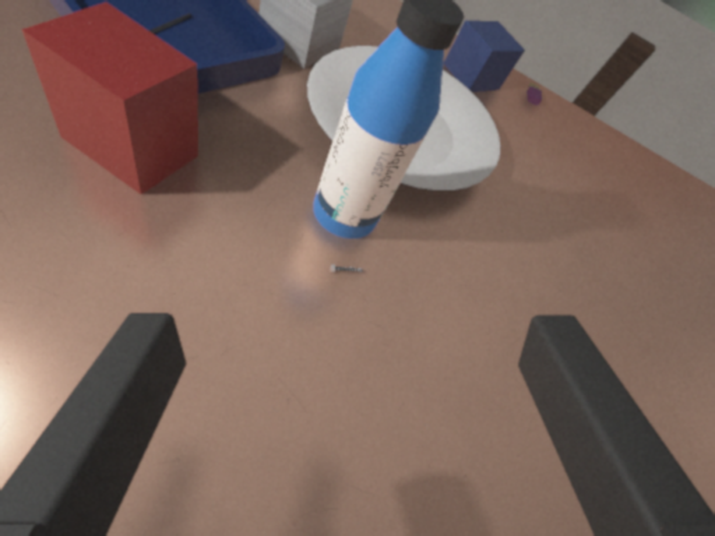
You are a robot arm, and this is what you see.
The picture puts the block near (118, 94) at a depth of 222 mm.
From the lens, the bottle near (386, 117) is about 225 mm away.
The real-world distance between the block near (118, 94) and the spot at (409, 468) is approximately 259 mm.
